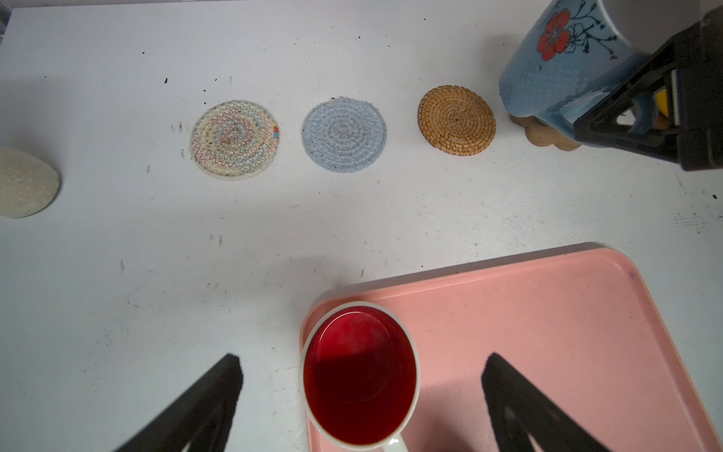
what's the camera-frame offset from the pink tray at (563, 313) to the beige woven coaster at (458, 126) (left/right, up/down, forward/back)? Left 9 cm, up 21 cm, forward 7 cm
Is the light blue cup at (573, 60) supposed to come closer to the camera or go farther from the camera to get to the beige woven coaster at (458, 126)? Farther
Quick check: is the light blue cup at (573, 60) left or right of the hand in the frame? Right
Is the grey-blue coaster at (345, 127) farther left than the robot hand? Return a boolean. True
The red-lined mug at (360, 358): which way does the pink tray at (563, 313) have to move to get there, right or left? Left
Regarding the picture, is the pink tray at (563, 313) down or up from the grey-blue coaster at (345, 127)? Down
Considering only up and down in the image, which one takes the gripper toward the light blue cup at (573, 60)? Up
